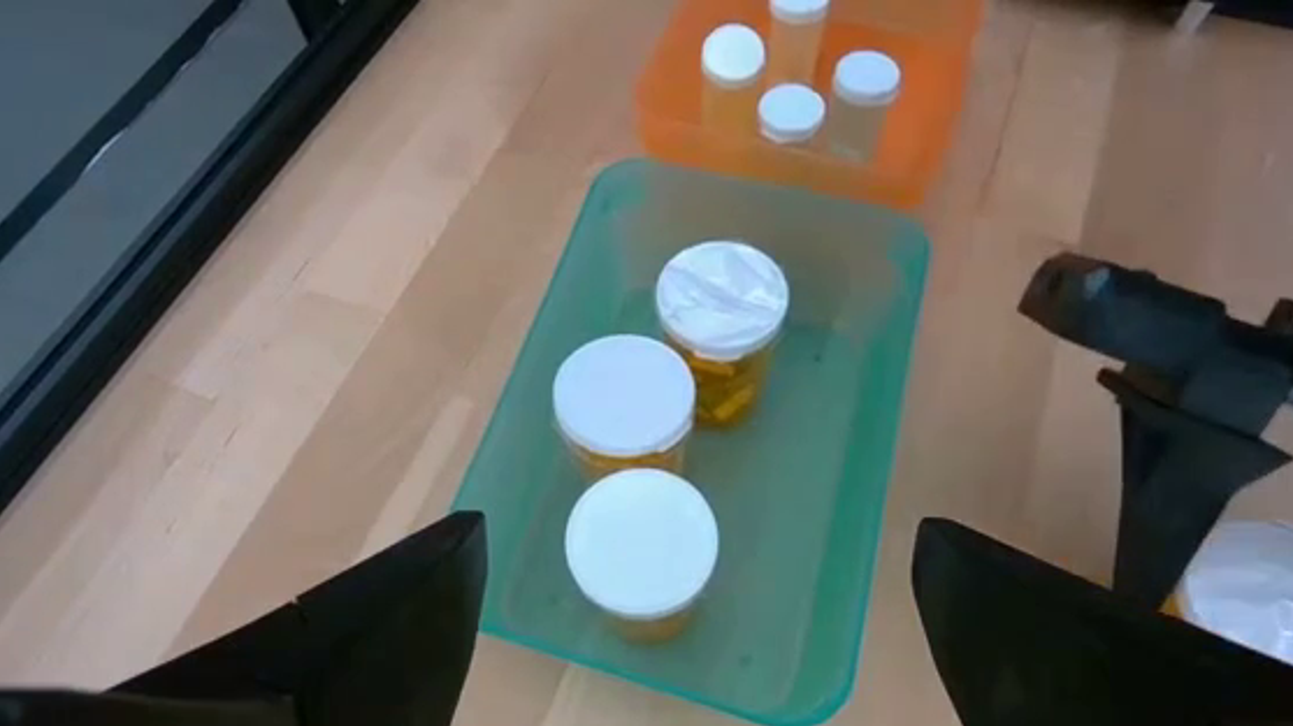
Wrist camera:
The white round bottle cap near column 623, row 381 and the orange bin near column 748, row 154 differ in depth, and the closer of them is the white round bottle cap.
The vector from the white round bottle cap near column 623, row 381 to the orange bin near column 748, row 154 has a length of one hundred twenty-three millimetres.
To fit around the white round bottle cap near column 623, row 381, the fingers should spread forty-four millimetres.
